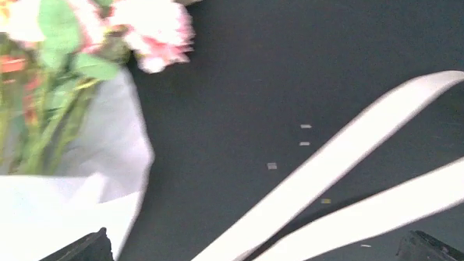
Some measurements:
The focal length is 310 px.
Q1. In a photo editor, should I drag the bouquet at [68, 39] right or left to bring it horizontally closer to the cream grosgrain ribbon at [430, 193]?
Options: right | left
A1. right

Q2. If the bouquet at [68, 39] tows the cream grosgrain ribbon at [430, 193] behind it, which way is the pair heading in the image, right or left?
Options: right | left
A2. left

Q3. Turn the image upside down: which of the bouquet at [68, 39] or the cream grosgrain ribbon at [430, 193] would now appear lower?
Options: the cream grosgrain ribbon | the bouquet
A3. the bouquet

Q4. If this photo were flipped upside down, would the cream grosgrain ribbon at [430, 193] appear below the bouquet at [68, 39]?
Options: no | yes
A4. no

